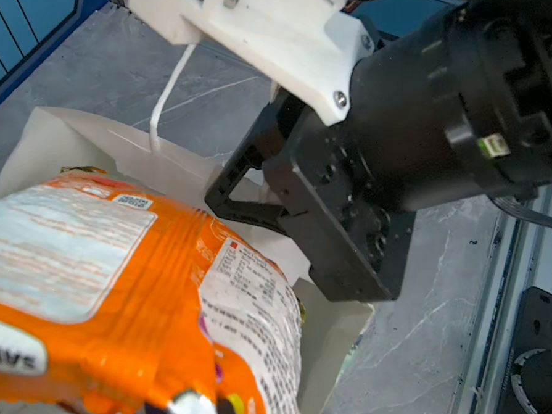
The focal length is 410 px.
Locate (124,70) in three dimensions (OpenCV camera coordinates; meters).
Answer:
(-0.248, -0.208, 0.636)

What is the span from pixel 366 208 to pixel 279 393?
68 mm

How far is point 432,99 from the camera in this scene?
0.428 ft

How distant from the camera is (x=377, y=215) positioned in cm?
15.5

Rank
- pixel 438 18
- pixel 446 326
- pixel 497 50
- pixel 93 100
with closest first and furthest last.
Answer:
pixel 497 50 → pixel 438 18 → pixel 446 326 → pixel 93 100

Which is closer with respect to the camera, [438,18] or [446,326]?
[438,18]

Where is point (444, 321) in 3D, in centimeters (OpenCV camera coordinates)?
(18.3, 11.8, 50.6)

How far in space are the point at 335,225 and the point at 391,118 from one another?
37 mm

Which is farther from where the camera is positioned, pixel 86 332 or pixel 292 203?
pixel 292 203

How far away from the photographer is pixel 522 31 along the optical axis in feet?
0.380

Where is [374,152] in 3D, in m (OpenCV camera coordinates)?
(0.032, -0.017, 0.146)

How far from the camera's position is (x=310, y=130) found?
0.448ft

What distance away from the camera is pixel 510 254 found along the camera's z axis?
1.816 ft

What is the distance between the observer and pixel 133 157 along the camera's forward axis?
22.4 cm

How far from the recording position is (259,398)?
9.9cm

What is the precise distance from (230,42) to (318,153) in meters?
0.046

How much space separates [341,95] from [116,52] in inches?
24.55

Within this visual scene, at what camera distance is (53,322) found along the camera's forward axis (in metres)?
0.072

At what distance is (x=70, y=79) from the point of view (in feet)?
2.029

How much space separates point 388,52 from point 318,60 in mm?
24

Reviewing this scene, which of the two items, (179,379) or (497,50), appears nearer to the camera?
(179,379)

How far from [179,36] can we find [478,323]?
477 millimetres

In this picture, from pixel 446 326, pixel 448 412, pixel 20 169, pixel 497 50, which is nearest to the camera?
pixel 497 50
